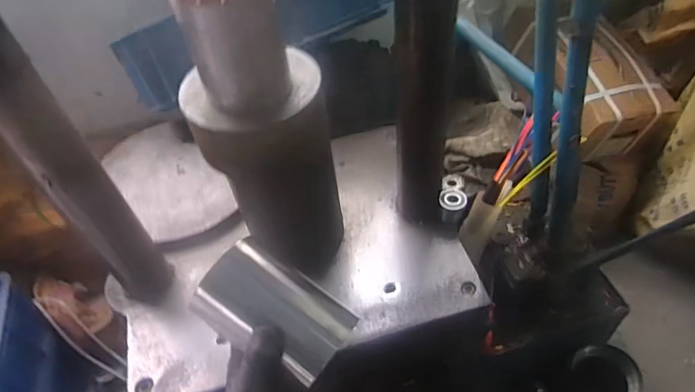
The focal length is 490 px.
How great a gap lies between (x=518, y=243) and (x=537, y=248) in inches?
1.29

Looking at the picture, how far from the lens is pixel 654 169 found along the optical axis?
109.9cm

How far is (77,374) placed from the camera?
1.03 metres

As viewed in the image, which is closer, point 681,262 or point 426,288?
point 426,288

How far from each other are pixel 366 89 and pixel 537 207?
15.68 inches

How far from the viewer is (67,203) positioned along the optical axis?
53.4 centimetres

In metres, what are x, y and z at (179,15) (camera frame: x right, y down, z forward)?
(-0.143, -0.152, 0.448)

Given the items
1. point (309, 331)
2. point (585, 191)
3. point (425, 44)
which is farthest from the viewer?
point (585, 191)

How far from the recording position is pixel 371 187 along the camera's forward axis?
772 millimetres

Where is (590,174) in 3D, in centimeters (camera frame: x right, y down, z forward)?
(55.8, -4.8, 109.1)

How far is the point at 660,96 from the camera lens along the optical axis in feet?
3.58

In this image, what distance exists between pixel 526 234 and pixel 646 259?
49.3cm

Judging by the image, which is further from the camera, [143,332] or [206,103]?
[143,332]

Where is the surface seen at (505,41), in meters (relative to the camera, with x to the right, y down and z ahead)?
(0.415, -0.398, 1.292)

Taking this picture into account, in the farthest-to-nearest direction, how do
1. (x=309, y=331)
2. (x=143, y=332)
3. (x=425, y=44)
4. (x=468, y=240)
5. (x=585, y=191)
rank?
(x=585, y=191), (x=468, y=240), (x=143, y=332), (x=425, y=44), (x=309, y=331)

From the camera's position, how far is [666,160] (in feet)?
3.52

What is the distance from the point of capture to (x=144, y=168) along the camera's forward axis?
2.664ft

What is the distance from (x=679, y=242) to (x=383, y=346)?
0.66 metres

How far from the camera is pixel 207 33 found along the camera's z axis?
1.477 feet

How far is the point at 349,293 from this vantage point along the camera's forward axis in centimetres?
64.7

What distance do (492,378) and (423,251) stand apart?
36.8cm

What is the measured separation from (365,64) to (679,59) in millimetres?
726

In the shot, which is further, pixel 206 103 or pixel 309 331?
pixel 206 103
